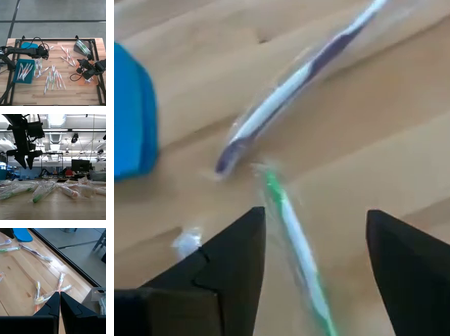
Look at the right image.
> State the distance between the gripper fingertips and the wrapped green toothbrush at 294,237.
The gap is 79mm.
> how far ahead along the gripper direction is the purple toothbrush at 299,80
Around 103mm to go.
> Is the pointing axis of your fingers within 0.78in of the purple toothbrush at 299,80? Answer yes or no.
No.
